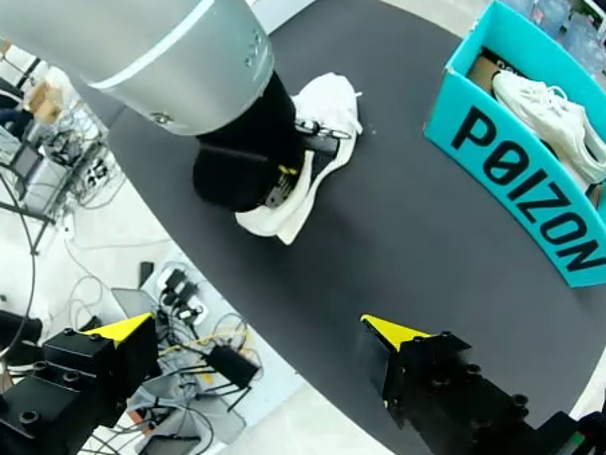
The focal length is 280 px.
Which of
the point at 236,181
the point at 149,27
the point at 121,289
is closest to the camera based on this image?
the point at 149,27

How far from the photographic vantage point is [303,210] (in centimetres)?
40.2

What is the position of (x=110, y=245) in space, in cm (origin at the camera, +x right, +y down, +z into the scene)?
(-109.4, 11.1, 135.1)

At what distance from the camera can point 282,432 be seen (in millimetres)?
1017

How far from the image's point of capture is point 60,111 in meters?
1.65

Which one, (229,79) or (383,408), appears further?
(383,408)

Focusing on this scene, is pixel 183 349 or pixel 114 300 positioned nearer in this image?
pixel 114 300

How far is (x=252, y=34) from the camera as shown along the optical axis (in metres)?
0.12

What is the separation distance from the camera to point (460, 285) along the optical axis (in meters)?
0.36

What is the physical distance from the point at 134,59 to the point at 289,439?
1.37 meters

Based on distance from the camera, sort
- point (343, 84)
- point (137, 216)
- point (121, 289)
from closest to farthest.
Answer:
point (343, 84) < point (121, 289) < point (137, 216)

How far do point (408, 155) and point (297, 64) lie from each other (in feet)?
0.90

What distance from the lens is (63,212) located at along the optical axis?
4.732 ft

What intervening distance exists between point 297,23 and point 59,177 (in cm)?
184.2

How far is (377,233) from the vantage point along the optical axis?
40.0 cm

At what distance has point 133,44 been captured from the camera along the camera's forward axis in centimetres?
8.0

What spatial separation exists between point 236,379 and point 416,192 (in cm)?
96.4

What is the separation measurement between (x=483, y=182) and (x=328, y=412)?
1068 mm

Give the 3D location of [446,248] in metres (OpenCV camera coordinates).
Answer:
(0.212, 0.031, 0.380)

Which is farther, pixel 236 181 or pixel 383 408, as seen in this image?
pixel 383 408

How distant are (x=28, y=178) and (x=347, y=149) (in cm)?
203.0

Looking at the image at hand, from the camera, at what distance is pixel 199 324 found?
3.467 feet

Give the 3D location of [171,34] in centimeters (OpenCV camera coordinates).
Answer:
(-5.0, -8.0, 8.7)
